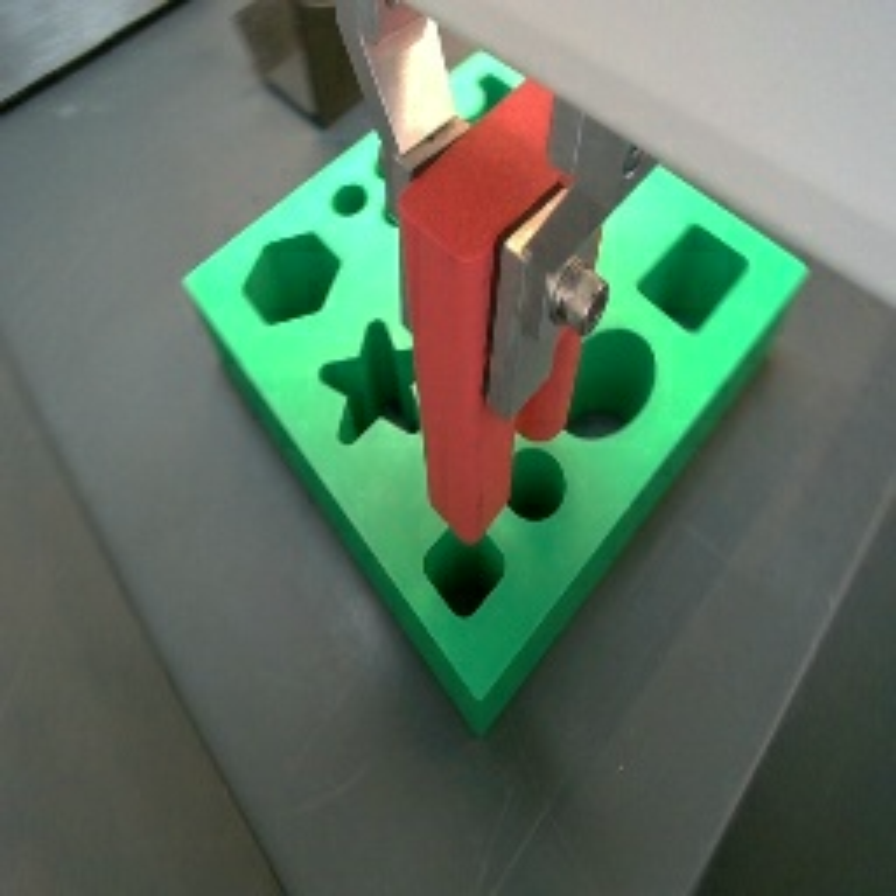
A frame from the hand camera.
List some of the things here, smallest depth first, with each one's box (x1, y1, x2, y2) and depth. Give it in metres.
green shape sorter board: [186, 136, 805, 732], 0.336 m
brown metal block: [234, 0, 360, 126], 0.439 m

